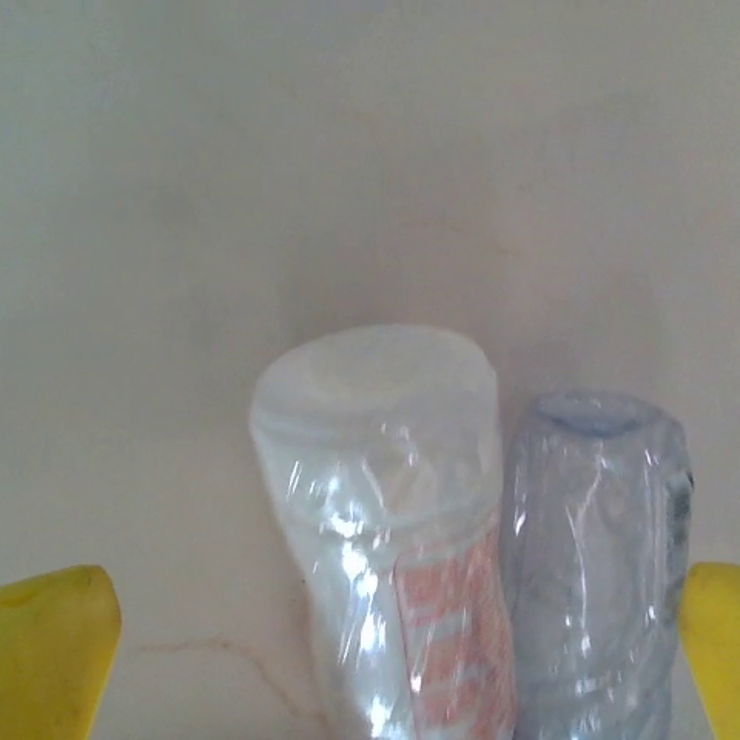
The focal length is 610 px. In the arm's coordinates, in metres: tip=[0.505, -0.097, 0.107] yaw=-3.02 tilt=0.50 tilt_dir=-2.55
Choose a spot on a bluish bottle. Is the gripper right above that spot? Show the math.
Bluish bottle: at (598, 532)
Going straight down, the gripper lands at: (337, 524)
Gap right in the picture ≈ 0.076 m
Gap up in the picture ≈ -0.024 m
Picture right, in the arm's axes = (cos(yaw), sin(yaw)) = (cos(-3.02), sin(-3.02)) = (-0.993, -0.121)
Picture up, in the arm's axes = (-sin(yaw), cos(yaw)) = (0.121, -0.993)
Move = gap right × picture right + gap up × picture up = 0.076 × (-0.993, -0.121) + (-0.024) × (0.121, -0.993) = (-0.078, 0.015) m
Goal = tip + move = (0.505, -0.097) + (-0.078, 0.015) = (0.427, -0.082) m
Length of the move = √((-0.078)² + 0.015²) = 0.079 m
Lined up (within 0.02 m)? 0.079 ≥ 0.02, so no
